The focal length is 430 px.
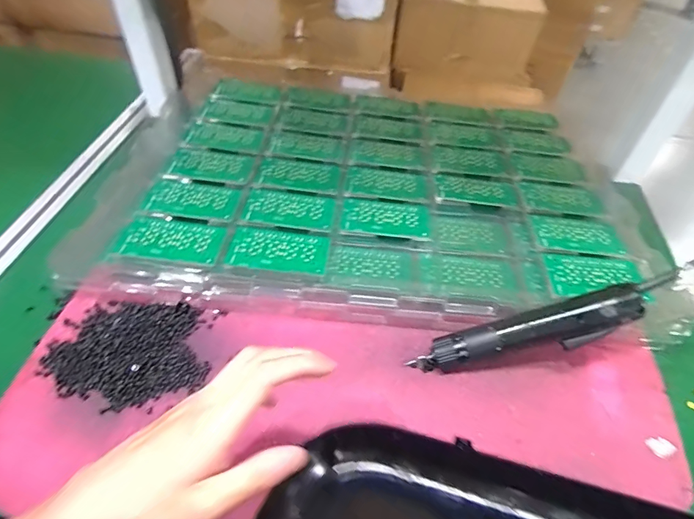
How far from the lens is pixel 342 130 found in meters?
0.655

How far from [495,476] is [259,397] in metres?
0.244

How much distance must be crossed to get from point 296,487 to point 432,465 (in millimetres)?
134

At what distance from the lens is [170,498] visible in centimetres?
24.1

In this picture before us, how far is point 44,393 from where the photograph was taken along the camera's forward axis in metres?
0.400

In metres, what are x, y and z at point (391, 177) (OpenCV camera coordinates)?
(0.061, -0.113, 0.581)

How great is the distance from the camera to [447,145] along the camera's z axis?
2.075 feet

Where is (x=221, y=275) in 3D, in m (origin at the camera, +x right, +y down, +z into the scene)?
(-0.132, 0.017, 0.455)

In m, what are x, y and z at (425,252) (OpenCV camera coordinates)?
(0.092, -0.009, 0.502)

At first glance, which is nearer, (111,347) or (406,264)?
(111,347)

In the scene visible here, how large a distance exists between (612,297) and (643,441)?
133 mm

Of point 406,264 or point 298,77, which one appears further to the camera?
point 298,77

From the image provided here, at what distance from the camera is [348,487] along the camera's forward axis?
384mm

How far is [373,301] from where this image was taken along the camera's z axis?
17.57 inches

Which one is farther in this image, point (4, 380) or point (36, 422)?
point (4, 380)

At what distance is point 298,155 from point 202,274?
23.3cm

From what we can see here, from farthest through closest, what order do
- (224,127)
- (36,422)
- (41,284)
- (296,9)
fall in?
(296,9) → (224,127) → (41,284) → (36,422)

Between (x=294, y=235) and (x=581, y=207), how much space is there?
378 mm

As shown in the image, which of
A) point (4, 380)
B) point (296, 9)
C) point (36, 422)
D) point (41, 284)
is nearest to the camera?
point (36, 422)

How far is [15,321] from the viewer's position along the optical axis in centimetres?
45.6

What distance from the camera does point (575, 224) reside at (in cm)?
53.0

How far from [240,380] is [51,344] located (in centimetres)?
27.8

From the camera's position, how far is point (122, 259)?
466mm
